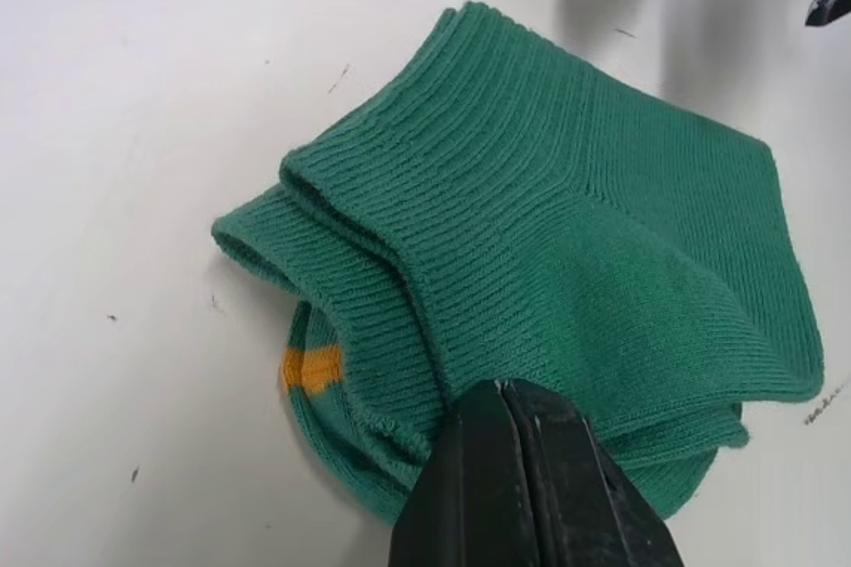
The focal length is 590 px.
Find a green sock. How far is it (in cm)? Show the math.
Location: (516, 215)
Edges: (364, 104), (701, 476)
Size in the image = √((701 − 364)² + (476 − 104)²) = 502 px
Physical size ≈ 9.2 cm
Depth = focal length × physical size / size in the image = 590 × 9.2 / 502 = 10.8 cm
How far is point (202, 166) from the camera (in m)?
0.12
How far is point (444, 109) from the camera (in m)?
0.11
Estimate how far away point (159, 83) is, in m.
0.13
